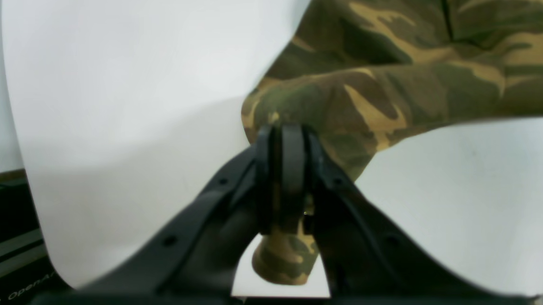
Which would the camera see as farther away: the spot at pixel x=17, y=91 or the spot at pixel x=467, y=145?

the spot at pixel x=17, y=91

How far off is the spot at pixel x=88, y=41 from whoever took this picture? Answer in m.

0.248 m

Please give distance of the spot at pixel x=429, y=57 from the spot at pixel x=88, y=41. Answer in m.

0.288 m

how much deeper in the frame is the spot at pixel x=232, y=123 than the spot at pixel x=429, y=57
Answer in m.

0.056 m

